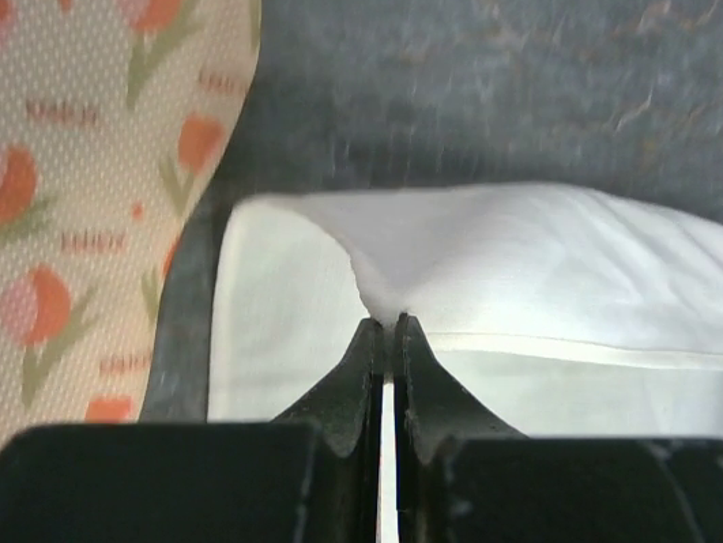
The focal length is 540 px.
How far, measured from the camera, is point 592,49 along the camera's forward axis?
32.3 cm

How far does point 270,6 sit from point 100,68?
0.092 m

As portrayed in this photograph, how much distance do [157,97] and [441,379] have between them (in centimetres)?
15.7

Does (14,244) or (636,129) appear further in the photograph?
(636,129)

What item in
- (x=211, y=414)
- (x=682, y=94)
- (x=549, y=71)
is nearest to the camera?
(x=211, y=414)

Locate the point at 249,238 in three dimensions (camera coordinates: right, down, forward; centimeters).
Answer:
(-5.4, -1.6, 26.3)

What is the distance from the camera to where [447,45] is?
0.284 m

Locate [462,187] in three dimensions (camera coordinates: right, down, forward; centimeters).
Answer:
(5.8, -4.9, 30.4)

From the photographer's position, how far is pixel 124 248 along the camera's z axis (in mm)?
209

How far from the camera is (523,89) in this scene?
30.8 cm

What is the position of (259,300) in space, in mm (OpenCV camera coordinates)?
(-51, 14, 273)

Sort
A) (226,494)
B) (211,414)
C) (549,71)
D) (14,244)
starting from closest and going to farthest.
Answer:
1. (226,494)
2. (14,244)
3. (211,414)
4. (549,71)

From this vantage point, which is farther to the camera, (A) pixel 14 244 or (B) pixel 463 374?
(B) pixel 463 374

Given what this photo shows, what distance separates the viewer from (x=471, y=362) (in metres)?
0.328

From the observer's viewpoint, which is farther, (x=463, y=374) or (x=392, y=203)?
(x=463, y=374)

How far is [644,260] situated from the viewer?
33.5 centimetres

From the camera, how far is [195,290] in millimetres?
258

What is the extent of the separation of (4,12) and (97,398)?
0.138m

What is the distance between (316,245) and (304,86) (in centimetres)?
7.9

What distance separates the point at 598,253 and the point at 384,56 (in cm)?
17.1

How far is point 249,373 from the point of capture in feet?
0.913

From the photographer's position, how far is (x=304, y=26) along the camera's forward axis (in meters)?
0.254

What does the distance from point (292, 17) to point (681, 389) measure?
1.339ft
